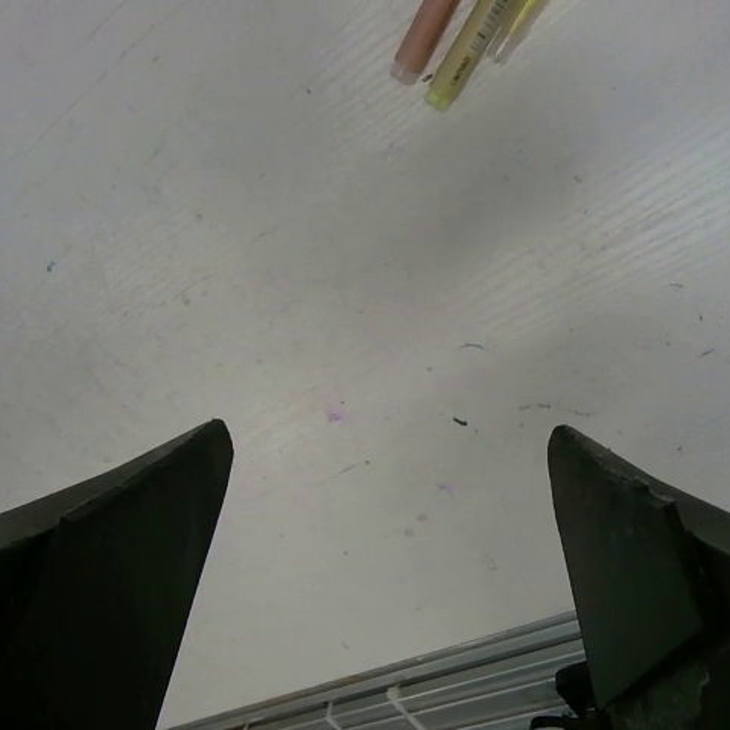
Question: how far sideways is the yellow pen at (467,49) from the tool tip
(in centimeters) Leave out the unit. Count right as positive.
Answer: 2.7

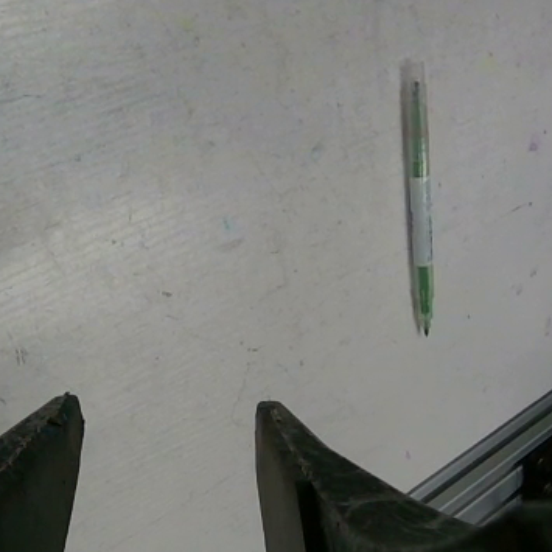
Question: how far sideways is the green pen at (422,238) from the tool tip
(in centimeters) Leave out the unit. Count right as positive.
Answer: 12.7

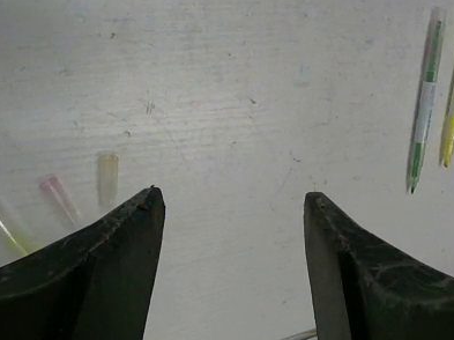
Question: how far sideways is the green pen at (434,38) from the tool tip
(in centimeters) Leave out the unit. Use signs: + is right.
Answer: 14.5

